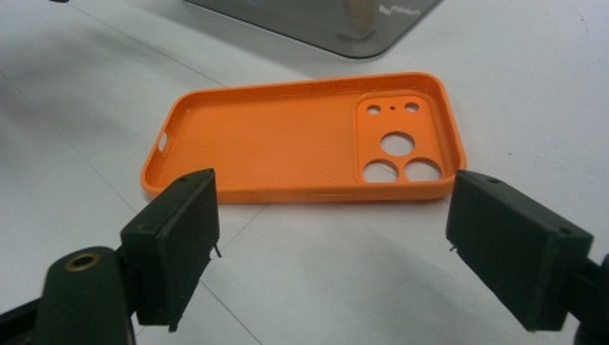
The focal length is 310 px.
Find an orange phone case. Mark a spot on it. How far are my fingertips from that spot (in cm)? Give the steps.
Where the fingertips would meet: pixel (328, 196), depth ≈ 11.2 cm
Orange phone case: pixel (292, 140), depth ≈ 16.6 cm
Forward = object depth - fingertip depth = 16.6 - 11.2 = 5.4 cm
Right of the fingertips ≈ -1.5 cm
Down from the fingertips ≈ -2.6 cm
Distance = √(forward² + right² + down²) = √(5.4² + (-1.5)² + (-2.6)²) = 6.2 cm
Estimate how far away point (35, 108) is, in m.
0.22
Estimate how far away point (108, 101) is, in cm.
21.7
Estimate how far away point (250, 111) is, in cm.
18.5
